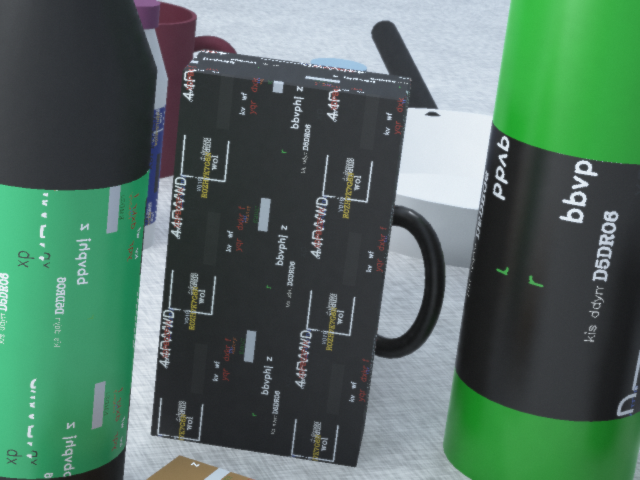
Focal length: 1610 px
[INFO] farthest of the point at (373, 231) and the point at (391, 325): The point at (391, 325)
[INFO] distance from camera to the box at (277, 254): 68.4 centimetres
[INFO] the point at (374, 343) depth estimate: 71.3 centimetres
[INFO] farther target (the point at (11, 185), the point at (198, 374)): The point at (198, 374)
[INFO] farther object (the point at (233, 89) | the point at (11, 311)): The point at (233, 89)
